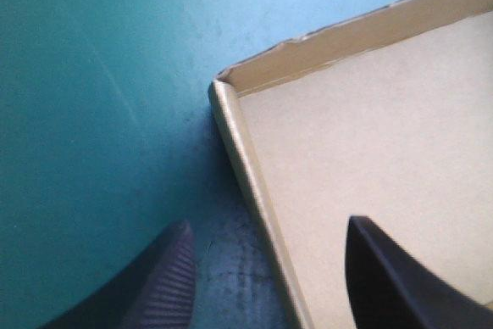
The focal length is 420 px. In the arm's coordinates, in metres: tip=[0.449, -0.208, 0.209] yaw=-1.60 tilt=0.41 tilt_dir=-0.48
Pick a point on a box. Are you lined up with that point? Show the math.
Box: pixel (398, 114)
Going straight down, the gripper lands at: (230, 193)
Gap right in the image ≈ 0.102 m
Gap up in the image ≈ 0.043 m
Image right, in the arm's axes = (cos(yaw), sin(yaw)) = (cos(-1.60), sin(-1.60)) = (-0.029, -1.000)
Image up, in the arm's axes = (-sin(yaw), cos(yaw)) = (1.000, -0.029)
Move = gap right × image right + gap up × image up = 0.102 × (-0.029, -1.000) + 0.043 × (1.000, -0.029) = (0.040, -0.103) m
New position = tip + move = (0.449, -0.208) + (0.040, -0.103) = (0.489, -0.311) m
Length of the move = √(0.040² + (-0.103)²) = 0.110 m
Lined up (within 0.02 m)? 0.110 ≥ 0.02, so no
